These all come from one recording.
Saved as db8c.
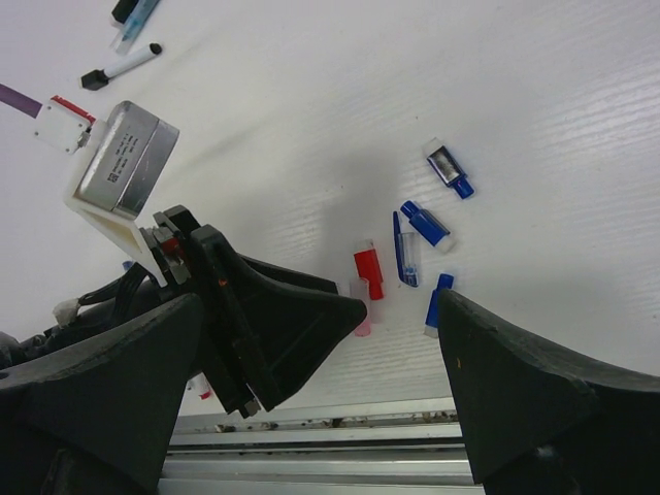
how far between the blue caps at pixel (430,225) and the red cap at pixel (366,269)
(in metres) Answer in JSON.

{"estimate_m": 0.052}

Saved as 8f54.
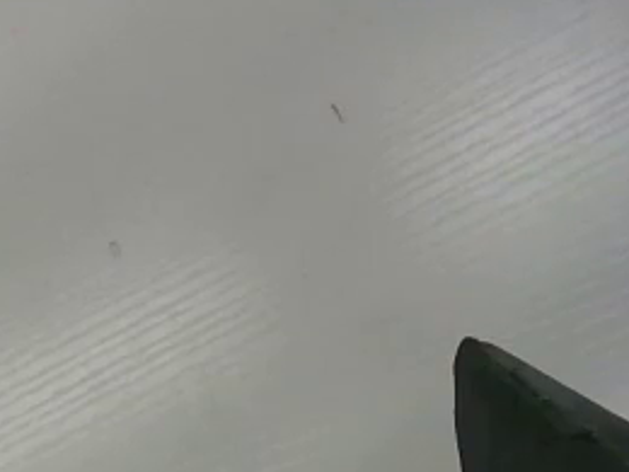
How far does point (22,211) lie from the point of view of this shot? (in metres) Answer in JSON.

{"estimate_m": 0.340}

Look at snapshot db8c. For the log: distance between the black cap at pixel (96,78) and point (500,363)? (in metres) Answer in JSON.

{"estimate_m": 0.439}

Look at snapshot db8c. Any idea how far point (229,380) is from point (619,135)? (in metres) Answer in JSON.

{"estimate_m": 0.235}

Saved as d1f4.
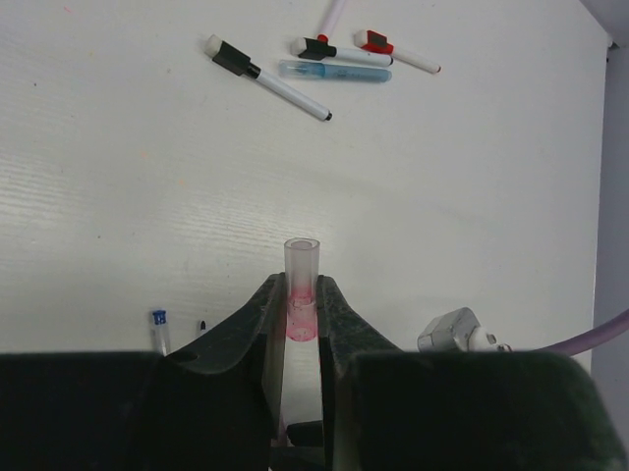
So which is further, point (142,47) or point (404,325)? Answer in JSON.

{"estimate": "point (404,325)"}

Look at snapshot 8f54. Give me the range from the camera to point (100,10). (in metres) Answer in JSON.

{"estimate_m": 0.340}

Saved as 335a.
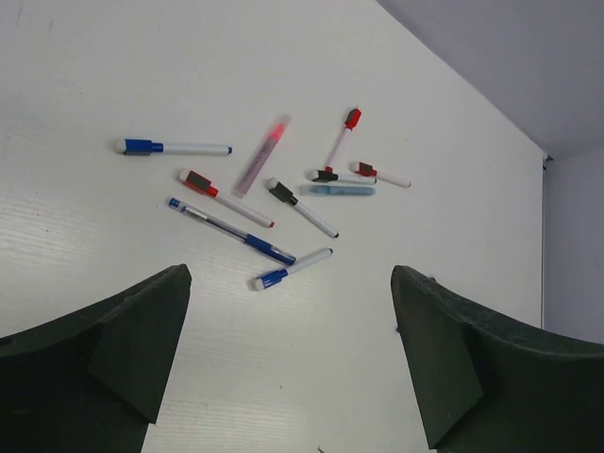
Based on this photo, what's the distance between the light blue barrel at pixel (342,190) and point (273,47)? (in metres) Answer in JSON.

{"estimate_m": 0.188}

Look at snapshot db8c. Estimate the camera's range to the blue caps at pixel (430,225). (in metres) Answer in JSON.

{"estimate_m": 0.248}

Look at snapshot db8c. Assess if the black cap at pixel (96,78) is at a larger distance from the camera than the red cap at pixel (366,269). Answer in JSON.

{"estimate": true}

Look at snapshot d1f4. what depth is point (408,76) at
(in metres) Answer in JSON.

{"estimate_m": 0.386}

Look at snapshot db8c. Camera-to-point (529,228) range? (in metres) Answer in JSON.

{"estimate_m": 0.234}

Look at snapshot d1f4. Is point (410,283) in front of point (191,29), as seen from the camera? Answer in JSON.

{"estimate": false}

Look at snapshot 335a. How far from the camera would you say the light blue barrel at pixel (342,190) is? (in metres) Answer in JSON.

{"estimate_m": 0.462}

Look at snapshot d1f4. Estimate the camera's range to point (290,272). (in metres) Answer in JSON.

{"estimate_m": 0.146}

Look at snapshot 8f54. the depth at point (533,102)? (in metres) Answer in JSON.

{"estimate_m": 0.316}

